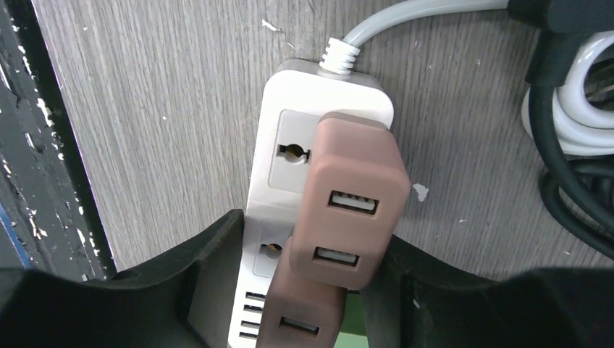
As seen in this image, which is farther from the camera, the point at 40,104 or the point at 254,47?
the point at 40,104

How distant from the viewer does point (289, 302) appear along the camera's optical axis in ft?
0.344

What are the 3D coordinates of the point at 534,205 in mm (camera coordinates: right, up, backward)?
(112, -13, -151)

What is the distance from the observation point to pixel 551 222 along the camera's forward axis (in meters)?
0.153

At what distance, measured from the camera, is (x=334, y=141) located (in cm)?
9.4

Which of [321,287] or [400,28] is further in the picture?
[400,28]

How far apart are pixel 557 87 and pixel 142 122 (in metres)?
0.183

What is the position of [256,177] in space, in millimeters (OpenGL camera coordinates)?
(-19, 0, -129)

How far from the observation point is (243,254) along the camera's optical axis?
146mm

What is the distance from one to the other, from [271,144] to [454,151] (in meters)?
0.086

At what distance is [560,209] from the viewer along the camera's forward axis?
14.3 centimetres

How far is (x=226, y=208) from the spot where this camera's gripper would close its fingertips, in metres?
0.051

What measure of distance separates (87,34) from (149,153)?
63 millimetres

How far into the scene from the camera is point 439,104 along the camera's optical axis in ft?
0.452

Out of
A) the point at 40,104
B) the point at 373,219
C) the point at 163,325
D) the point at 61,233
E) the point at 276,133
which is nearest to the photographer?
the point at 163,325

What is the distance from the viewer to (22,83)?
6.49 inches

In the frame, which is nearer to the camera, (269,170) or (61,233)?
(269,170)

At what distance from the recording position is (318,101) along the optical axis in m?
0.114

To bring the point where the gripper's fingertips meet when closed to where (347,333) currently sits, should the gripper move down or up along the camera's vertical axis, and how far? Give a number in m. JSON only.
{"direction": "down", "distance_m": 0.065}

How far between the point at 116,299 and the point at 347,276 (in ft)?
0.223

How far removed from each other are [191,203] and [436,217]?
135 millimetres

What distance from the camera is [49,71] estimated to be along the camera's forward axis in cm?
16.3

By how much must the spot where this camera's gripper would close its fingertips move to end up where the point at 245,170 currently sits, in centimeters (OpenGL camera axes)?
(-2.8, 2.2, -1.8)

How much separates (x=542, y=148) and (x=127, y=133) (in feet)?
0.634

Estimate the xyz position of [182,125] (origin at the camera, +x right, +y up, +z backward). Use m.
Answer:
(-0.063, 0.027, -0.162)

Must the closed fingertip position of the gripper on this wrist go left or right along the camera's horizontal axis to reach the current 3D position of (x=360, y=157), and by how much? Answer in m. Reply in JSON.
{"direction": "right", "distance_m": 0.019}

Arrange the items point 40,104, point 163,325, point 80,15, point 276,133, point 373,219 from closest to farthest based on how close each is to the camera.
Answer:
point 163,325 → point 373,219 → point 276,133 → point 80,15 → point 40,104
